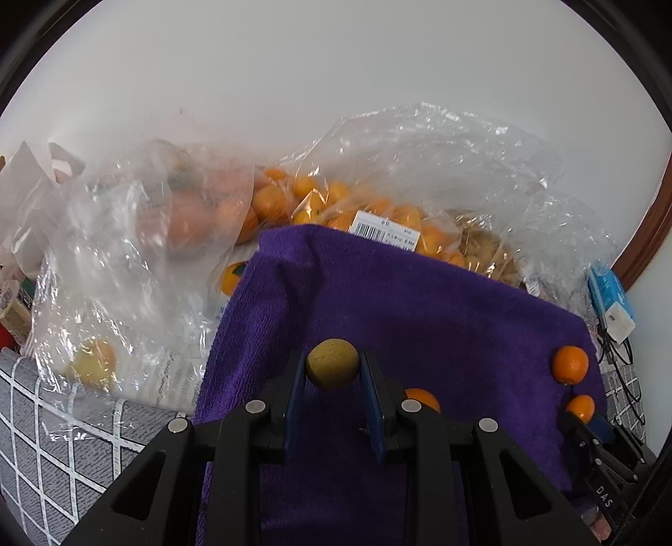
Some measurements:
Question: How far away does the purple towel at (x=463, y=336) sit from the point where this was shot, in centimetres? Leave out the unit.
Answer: 18.6

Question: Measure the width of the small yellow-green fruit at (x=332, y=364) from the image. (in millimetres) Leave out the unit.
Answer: 23

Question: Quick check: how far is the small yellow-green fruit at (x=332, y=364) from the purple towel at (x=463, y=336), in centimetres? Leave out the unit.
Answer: 13.1

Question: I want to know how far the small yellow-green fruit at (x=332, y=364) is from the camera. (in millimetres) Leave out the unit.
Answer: 108

